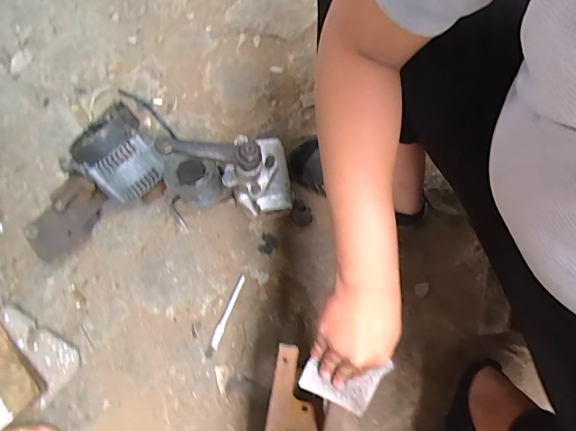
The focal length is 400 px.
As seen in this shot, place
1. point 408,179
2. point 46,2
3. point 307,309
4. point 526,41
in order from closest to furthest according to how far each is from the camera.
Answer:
1. point 526,41
2. point 408,179
3. point 307,309
4. point 46,2

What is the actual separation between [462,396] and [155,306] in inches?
21.24

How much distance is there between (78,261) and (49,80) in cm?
41.0

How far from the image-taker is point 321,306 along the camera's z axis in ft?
2.401

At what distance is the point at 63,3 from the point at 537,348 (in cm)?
122.7

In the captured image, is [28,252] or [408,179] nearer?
[408,179]

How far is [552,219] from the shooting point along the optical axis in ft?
1.054

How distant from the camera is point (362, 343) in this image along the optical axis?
1.426 ft

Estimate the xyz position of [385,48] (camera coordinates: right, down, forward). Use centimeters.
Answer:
(9.1, -15.8, 38.0)

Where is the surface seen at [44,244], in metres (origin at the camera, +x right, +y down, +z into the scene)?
(-0.419, 0.050, 0.695)

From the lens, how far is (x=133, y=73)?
0.909m

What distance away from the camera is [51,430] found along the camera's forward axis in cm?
68.1

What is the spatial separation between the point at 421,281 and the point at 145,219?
540mm

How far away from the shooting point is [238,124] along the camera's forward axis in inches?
34.00

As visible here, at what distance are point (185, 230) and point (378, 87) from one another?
0.514 m

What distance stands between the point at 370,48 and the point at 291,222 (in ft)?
1.423

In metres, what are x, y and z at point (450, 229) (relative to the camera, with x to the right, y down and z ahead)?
(0.297, 0.025, 0.736)

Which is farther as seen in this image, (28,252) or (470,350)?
(28,252)

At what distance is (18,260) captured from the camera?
30.93 inches

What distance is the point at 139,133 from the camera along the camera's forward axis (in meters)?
0.698

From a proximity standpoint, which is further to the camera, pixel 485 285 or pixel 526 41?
pixel 485 285

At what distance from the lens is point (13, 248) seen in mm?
791

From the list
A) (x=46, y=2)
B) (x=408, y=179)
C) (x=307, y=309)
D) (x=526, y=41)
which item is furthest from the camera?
(x=46, y=2)
